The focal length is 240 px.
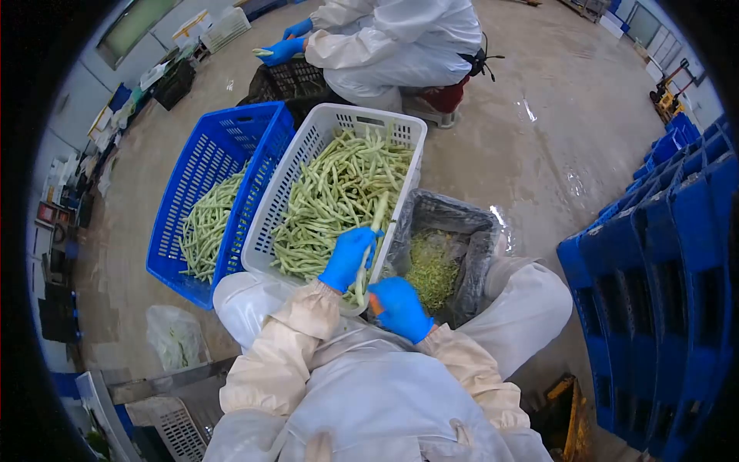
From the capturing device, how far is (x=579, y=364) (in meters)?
0.63

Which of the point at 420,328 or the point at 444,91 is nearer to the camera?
the point at 420,328

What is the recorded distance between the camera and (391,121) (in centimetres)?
62.7

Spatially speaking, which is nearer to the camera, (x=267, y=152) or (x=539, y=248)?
(x=267, y=152)

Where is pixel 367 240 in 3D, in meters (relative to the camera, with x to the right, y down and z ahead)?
(-0.036, -0.011, 0.424)

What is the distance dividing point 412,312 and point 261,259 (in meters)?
0.48

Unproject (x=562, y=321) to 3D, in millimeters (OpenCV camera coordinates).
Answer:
(322, 137, 331)

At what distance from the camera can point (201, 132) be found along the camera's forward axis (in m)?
0.61

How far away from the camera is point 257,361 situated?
10.89 inches

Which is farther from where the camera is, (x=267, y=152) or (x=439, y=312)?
(x=439, y=312)

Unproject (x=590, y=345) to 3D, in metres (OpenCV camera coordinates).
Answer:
(0.815, 0.395, 0.620)

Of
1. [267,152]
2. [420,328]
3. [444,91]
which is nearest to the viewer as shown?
[420,328]

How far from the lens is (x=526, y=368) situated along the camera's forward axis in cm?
71.5

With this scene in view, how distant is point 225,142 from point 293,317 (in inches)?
34.90

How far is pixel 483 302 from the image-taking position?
584mm

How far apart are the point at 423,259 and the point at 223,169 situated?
917mm

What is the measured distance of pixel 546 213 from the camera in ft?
2.53

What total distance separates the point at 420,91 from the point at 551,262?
2.645ft

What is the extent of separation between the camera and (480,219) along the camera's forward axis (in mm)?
661

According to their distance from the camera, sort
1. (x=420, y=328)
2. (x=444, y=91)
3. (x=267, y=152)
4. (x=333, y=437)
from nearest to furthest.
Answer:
(x=333, y=437), (x=420, y=328), (x=267, y=152), (x=444, y=91)

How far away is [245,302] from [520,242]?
0.89 m

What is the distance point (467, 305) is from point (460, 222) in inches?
10.00

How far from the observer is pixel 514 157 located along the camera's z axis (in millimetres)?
826
